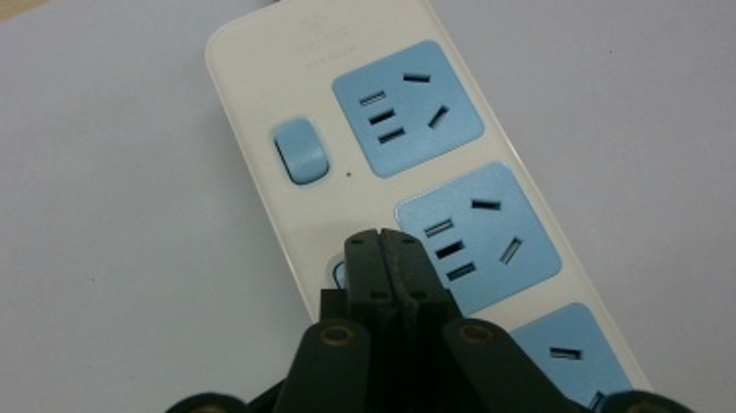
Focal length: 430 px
distance from camera to the power strip near (250, 148) - 12 centimeters
estimated depth of the identical blue rocker switch near (302, 150) - 12 centimeters
the identical blue rocker switch near (302, 150) measured width - 1 centimeter
